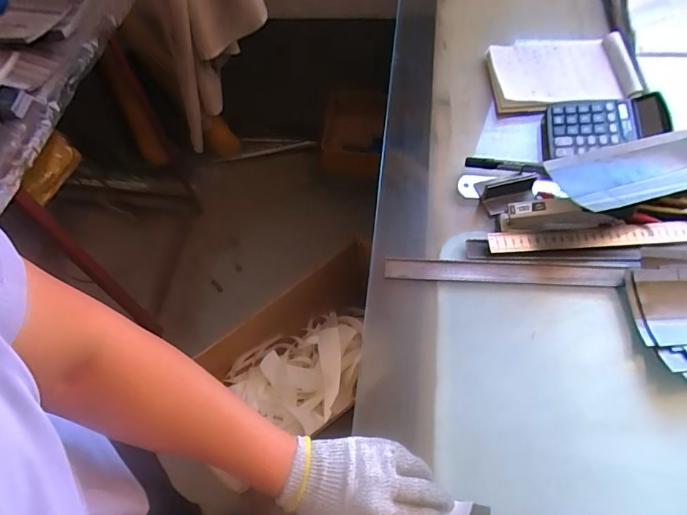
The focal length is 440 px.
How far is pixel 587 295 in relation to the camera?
55.5 cm

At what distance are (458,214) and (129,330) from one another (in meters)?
0.47

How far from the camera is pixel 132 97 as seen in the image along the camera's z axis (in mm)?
1349

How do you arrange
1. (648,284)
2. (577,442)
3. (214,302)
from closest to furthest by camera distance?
(577,442) < (648,284) < (214,302)

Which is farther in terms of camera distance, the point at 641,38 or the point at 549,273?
the point at 641,38

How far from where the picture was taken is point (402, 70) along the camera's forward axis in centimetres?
88.1

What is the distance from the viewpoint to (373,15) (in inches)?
62.45

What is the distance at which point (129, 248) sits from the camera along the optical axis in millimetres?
1656

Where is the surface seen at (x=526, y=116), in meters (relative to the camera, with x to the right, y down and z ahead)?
(0.287, -0.218, 0.744)

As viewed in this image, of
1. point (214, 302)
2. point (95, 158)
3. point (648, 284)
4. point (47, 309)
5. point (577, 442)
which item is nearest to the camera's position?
point (47, 309)

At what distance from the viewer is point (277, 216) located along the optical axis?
1748 mm

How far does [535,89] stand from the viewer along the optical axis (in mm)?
775

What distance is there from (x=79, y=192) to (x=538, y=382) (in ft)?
5.79

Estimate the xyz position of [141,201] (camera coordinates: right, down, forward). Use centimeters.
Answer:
(-77.1, -20.6, 167.2)

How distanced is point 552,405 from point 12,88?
1.07m

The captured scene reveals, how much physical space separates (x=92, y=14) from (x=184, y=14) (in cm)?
22.4

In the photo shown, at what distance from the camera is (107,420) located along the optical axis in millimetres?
325

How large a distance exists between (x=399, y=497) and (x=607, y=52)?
81.7 centimetres

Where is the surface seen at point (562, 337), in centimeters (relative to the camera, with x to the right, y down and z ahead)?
(25.5, 9.6, 52.8)

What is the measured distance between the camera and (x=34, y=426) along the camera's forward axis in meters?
0.25

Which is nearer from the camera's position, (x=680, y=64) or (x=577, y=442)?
(x=577, y=442)

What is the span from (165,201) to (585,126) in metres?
1.39

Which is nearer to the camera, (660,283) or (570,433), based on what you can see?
(570,433)
